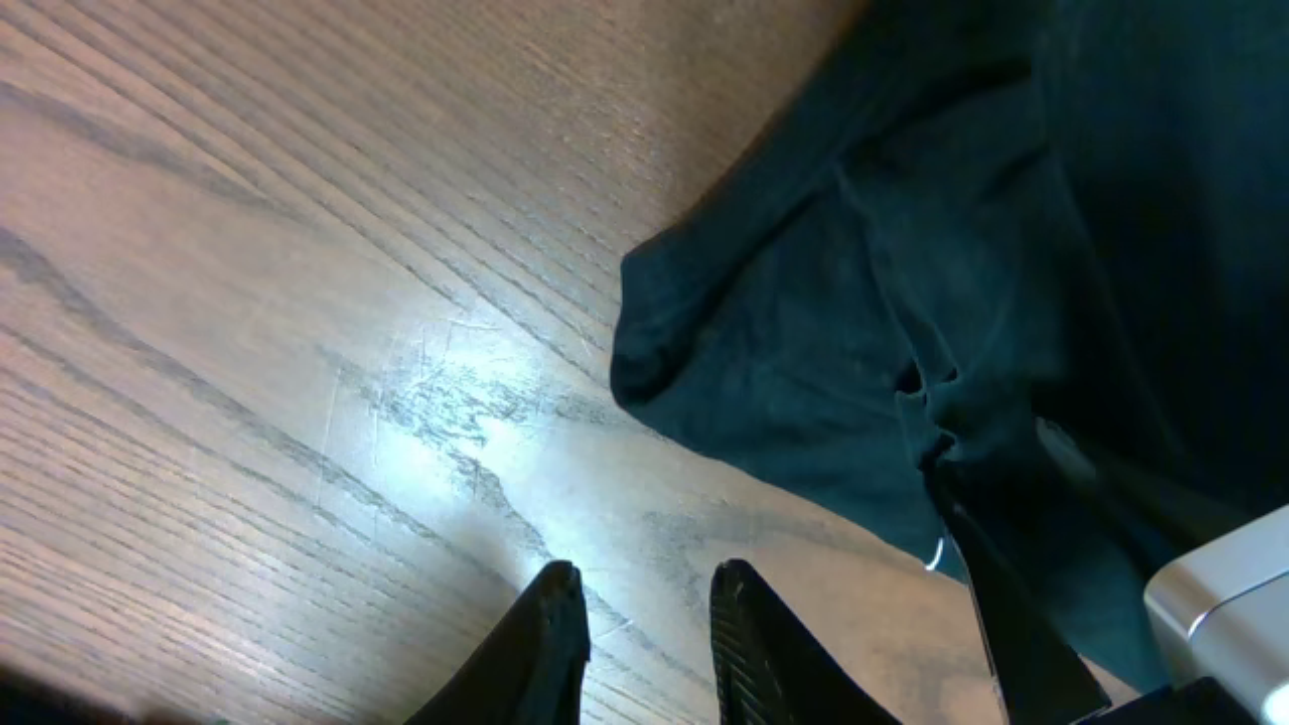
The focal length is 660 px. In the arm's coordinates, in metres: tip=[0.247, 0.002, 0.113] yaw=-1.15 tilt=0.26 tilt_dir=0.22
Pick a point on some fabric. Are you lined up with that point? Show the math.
Fabric: at (977, 262)
Going straight down, the gripper lands at: (627, 391)
Offset right in the image ≈ 0.107 m
Offset up in the image ≈ 0.043 m
Image right, in the arm's axes = (cos(yaw), sin(yaw)) = (cos(-1.15), sin(-1.15)) = (0.408, -0.913)
Image up, in the arm's axes = (-sin(yaw), cos(yaw)) = (0.913, 0.408)
Move = offset right × image right + offset up × image up = 0.107 × (0.408, -0.913) + 0.043 × (0.913, 0.408) = (0.083, -0.080) m
New position = tip + move = (0.247, 0.002) + (0.083, -0.080) = (0.330, -0.078) m
Length of the move = √(0.083² + (-0.080)²) = 0.115 m
Lined up (within 0.02 m)? 0.115 ≥ 0.02, so no
